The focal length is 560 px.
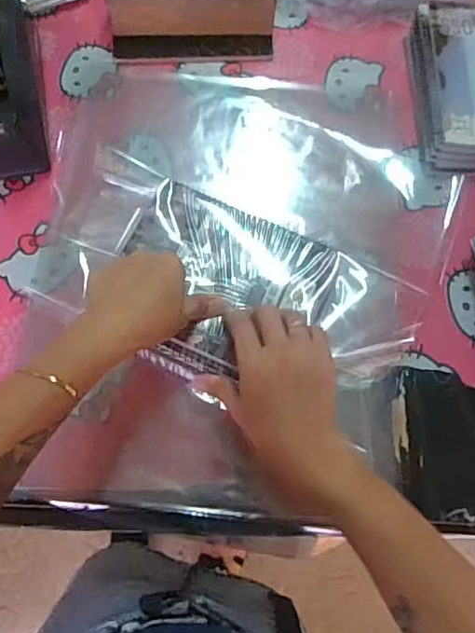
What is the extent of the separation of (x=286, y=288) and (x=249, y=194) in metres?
0.153

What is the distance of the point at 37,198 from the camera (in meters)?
0.614

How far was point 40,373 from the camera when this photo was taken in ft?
1.273

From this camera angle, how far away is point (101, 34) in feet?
2.246

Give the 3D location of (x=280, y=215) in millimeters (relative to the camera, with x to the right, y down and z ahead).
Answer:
(48, -114, 626)

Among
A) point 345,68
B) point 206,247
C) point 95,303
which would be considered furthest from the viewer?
point 345,68

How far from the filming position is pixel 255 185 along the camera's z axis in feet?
2.091

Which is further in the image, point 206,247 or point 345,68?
point 345,68

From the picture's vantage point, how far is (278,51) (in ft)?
2.235

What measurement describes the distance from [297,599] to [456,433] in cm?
94.5

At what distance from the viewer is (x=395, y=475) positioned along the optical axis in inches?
21.57

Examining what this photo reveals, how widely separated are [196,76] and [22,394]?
0.457 metres

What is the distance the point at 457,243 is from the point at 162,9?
0.429 metres

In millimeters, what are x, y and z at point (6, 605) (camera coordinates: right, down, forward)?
(-490, 609, 1230)

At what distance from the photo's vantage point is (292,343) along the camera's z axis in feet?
1.531

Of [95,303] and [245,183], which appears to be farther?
[245,183]

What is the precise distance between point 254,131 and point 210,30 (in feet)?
0.449

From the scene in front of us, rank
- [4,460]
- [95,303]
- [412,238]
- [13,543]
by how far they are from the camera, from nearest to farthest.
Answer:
[4,460], [95,303], [412,238], [13,543]

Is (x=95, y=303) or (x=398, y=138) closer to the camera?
(x=95, y=303)

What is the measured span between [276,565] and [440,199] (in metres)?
1.018

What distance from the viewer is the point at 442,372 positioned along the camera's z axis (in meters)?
0.577

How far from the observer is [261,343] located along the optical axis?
1.532 feet

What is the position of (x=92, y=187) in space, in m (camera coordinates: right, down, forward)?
(-0.162, -0.144, 0.616)
